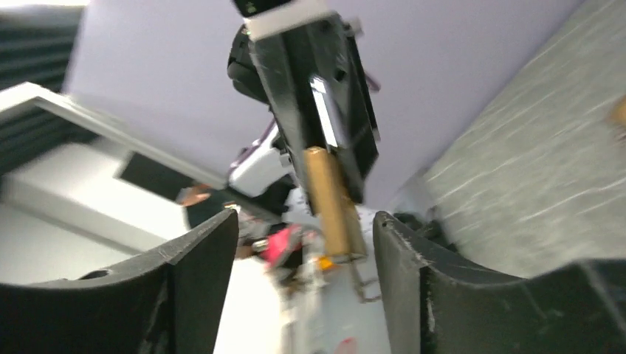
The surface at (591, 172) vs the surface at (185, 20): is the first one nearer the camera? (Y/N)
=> Y
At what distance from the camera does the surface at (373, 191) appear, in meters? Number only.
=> 0.910
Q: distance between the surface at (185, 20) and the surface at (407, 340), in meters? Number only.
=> 0.758
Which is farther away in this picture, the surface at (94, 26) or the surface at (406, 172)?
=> surface at (406, 172)
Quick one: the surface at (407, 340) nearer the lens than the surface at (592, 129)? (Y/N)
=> Y
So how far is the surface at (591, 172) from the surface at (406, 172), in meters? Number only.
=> 0.443
